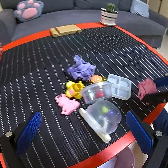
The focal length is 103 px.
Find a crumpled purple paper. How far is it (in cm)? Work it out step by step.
Pixel: (81, 69)
Edge pixels: (72, 65), (91, 77)
Apparent size = sqrt((91 - 72)**2 + (77 - 65)**2) = 22 px
Real size ~ 4.8 cm
Distance = focal length * real size / apparent size = 103 * 4.8 / 22 = 22.5 cm
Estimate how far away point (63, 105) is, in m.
0.18
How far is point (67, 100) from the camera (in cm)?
19.0
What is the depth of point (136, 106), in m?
0.20
